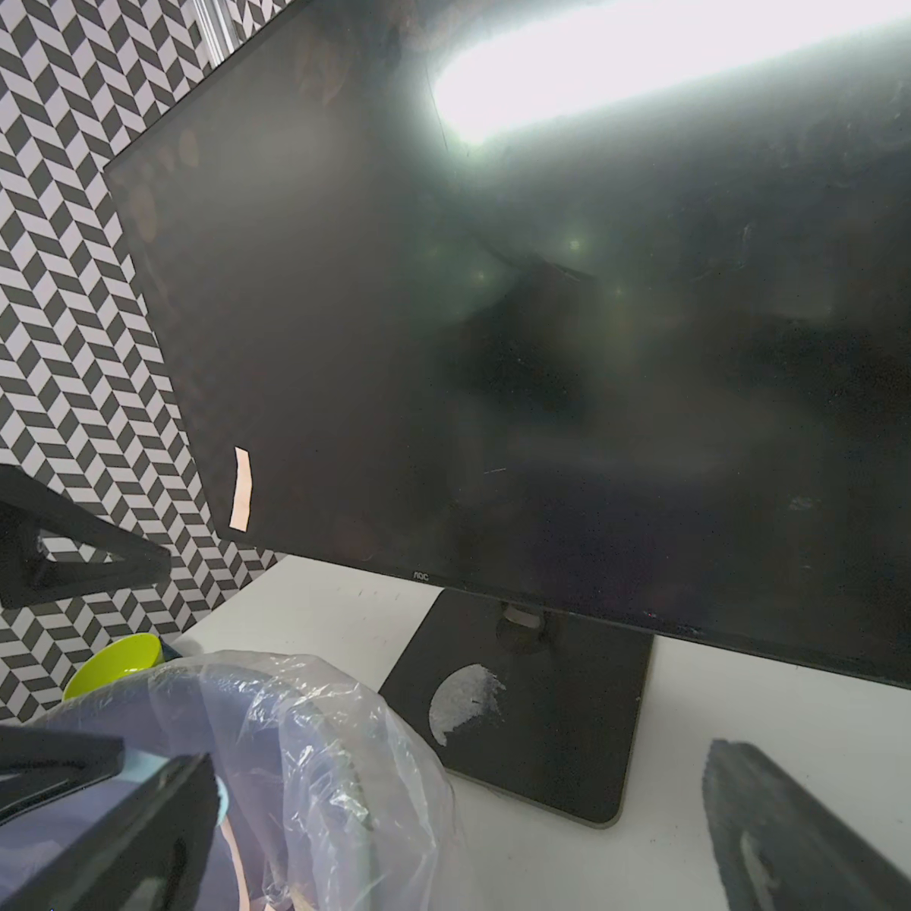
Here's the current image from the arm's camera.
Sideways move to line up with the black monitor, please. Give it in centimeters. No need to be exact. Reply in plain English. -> 9 centimeters to the right, approximately.
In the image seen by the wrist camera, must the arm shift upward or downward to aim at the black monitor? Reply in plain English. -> Go up to aim at the black monitor.
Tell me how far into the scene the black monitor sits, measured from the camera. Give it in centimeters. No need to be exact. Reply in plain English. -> 24 centimeters or so.
